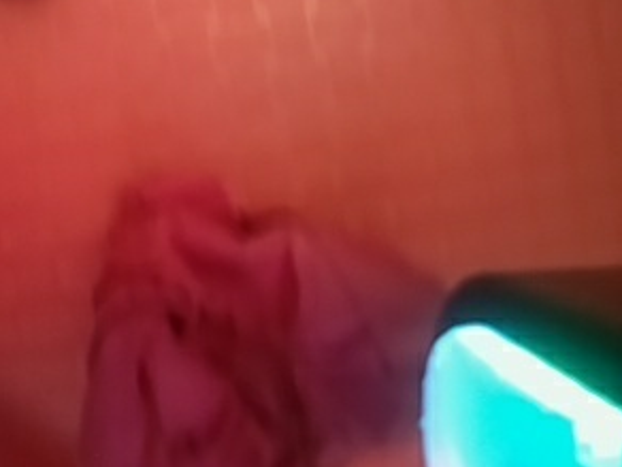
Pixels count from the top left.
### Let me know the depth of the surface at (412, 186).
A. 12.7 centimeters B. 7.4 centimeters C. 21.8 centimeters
A

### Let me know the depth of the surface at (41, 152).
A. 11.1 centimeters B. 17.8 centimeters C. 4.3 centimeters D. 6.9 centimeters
A

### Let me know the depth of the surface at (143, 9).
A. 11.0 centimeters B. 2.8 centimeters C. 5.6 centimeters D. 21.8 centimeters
A

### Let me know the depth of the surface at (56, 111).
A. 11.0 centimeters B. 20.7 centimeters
A

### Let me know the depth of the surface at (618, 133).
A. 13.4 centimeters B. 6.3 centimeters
A

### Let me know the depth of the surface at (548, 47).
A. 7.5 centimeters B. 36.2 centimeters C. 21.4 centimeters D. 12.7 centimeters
D

